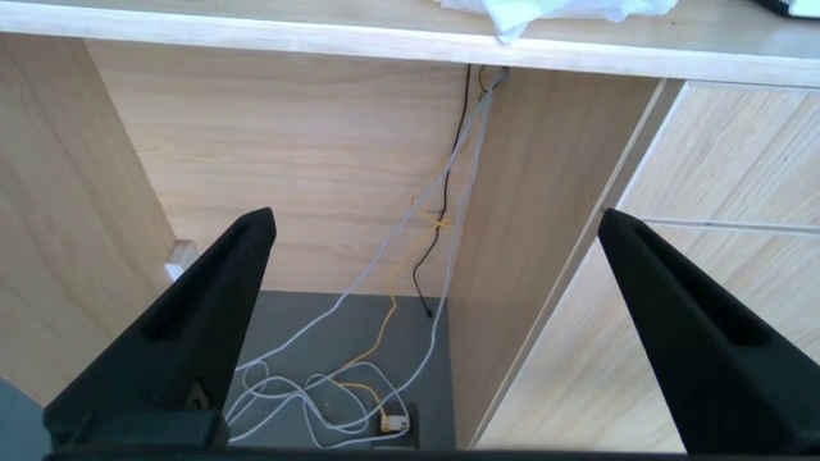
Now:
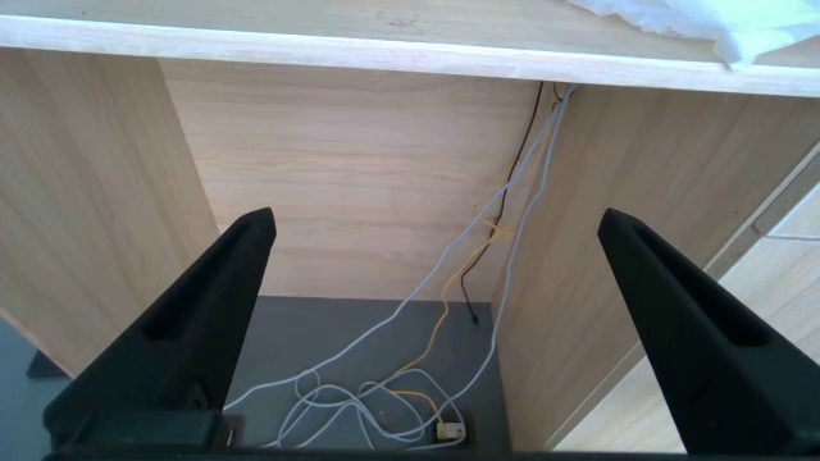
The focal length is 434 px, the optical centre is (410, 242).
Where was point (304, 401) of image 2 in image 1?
[250, 392]
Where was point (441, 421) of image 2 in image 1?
[384, 414]
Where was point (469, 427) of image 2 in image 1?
[413, 419]
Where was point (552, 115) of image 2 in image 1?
[479, 107]
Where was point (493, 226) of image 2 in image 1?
[434, 219]
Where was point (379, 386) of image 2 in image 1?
[327, 378]
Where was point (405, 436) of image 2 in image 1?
[347, 427]
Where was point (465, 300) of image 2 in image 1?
[418, 294]
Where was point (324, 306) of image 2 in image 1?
[280, 299]
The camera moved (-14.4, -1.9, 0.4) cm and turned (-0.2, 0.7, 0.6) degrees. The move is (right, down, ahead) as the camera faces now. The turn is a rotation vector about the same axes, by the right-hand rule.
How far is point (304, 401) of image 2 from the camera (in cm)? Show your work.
Match in image 1: (250, 392)
Lens distortion: small
With the camera's turn undone = (250, 392) rotated by (0.2, -0.7, -0.6) degrees = (246, 393)
Shift in x = 246 - 304 = -58 px
Pixels from centre = 246 - 410 = -164 px
Depth = (focal length * move right - pixels from centre * move ahead) / shift = (434 * (-14.4) - (-164) * 0.4) / (-58) = (-6249.6 - (-65.6)) / (-58) = -6184 / (-58) = 106.6 cm
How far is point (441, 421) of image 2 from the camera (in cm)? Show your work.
Match in image 1: (384, 414)
Lens distortion: small
With the camera's turn undone = (384, 414) rotated by (0.2, -0.7, -0.6) degrees = (381, 413)
Shift in x = 381 - 441 = -60 px
Pixels from centre = 381 - 410 = -29 px
Depth = (focal length * move right - pixels from centre * move ahead) / shift = (434 * (-14.4) - (-29) * 0.4) / (-60) = (-6249.6 - (-11.6)) / (-60) = -6238 / (-60) = 104.0 cm
